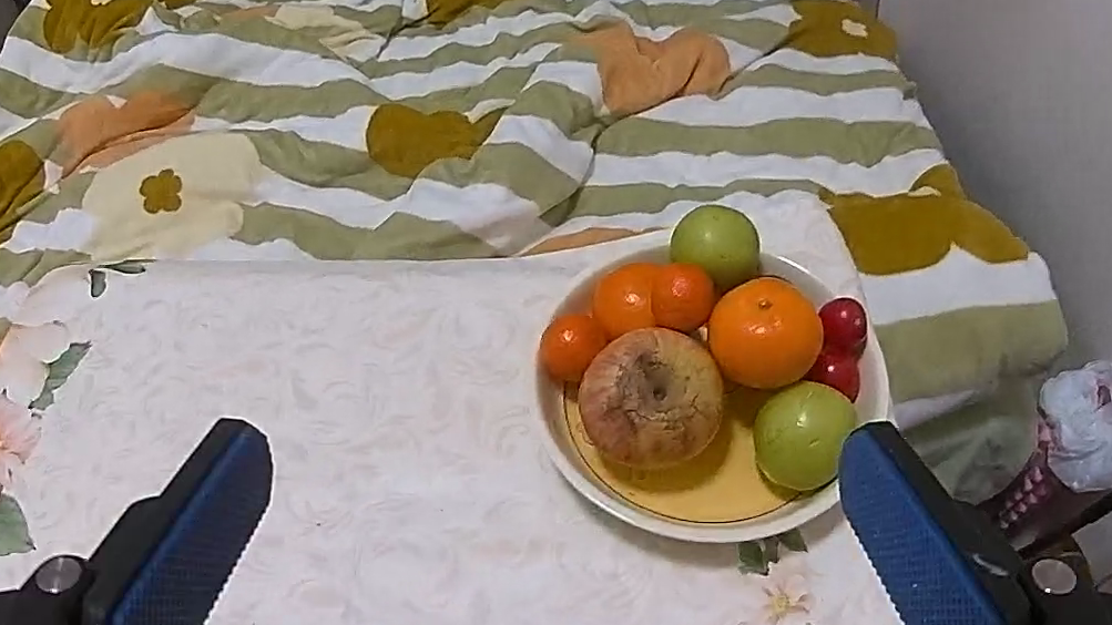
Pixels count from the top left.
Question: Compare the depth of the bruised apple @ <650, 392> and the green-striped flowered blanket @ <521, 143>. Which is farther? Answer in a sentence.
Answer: Between the bruised apple @ <650, 392> and the green-striped flowered blanket @ <521, 143>, the object deeper in the scene is the green-striped flowered blanket.

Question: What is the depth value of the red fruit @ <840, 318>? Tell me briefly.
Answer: The red fruit @ <840, 318> is at a depth of 35.2 cm.

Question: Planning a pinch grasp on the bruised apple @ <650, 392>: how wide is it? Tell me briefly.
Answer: The bruised apple @ <650, 392> measures 7.1 cm across.

